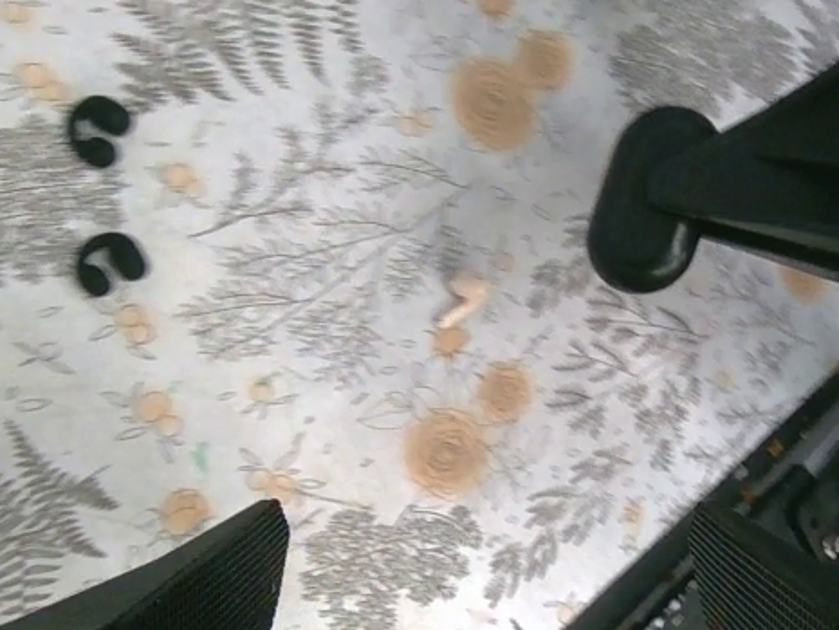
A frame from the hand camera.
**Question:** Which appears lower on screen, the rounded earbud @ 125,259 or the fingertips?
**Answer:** The fingertips

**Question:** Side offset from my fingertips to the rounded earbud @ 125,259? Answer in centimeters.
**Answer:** Left: 14 cm

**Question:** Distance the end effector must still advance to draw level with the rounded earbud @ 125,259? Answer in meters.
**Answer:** 0.15 m

